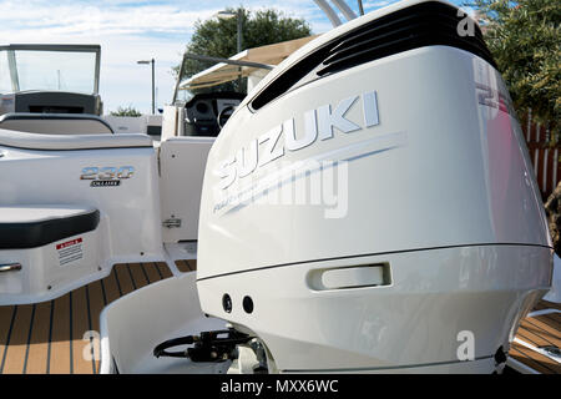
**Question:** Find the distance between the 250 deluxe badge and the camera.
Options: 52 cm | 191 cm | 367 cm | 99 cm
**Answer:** 367 cm

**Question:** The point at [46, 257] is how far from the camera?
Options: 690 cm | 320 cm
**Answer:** 320 cm

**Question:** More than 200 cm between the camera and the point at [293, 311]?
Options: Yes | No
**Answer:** Yes

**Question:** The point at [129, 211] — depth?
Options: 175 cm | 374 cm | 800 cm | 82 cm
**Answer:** 374 cm

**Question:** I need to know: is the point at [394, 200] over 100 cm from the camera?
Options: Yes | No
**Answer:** Yes

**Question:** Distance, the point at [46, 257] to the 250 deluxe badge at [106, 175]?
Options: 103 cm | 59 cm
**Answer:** 59 cm

